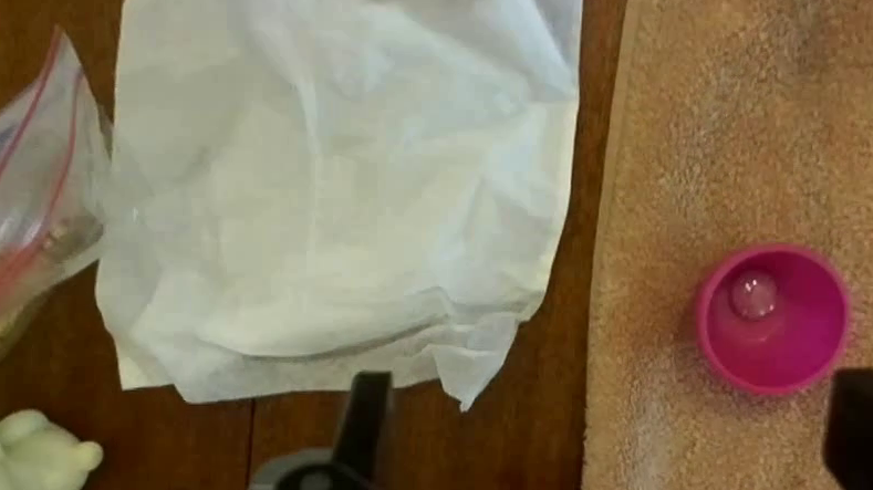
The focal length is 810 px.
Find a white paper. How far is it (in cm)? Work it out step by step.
Pixel: (351, 72)
Opposite edges: (114, 144), (569, 186)
Apparent size = sqrt((569 - 114)^2 + (186 - 144)^2) = 457 px
Physical size: about 19.0 cm
Distance = focal length * physical size / apparent size = 810 * 19.0 / 457 = 33.7 cm
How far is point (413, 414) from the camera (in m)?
0.359
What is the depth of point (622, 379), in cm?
35.2
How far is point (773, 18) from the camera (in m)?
0.322
